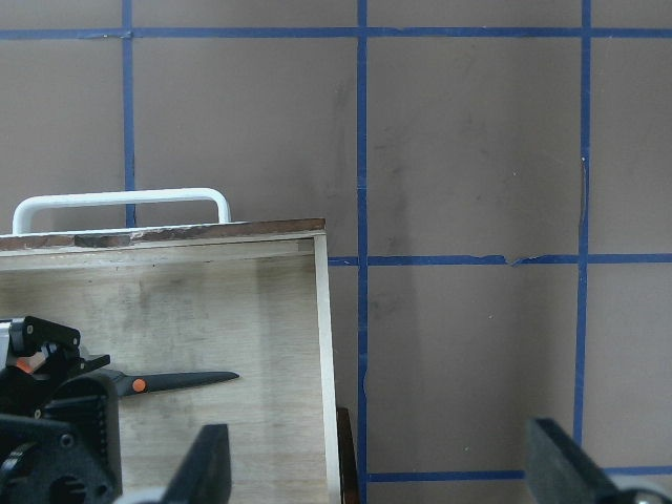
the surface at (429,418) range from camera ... 532mm
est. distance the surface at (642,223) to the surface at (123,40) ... 576mm
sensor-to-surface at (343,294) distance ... 520mm
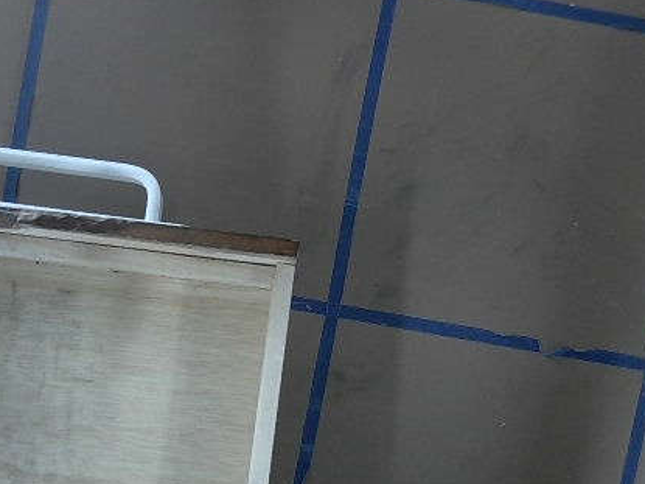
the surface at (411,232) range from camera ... 526mm
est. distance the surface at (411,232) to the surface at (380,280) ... 41mm
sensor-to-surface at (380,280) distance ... 525mm
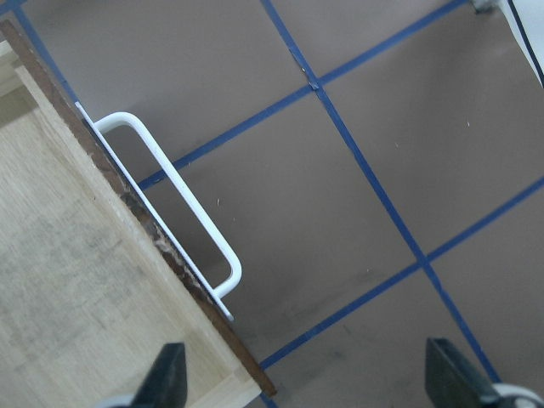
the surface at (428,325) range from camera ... 495mm
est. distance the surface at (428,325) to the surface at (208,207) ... 311mm
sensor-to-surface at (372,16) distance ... 488mm
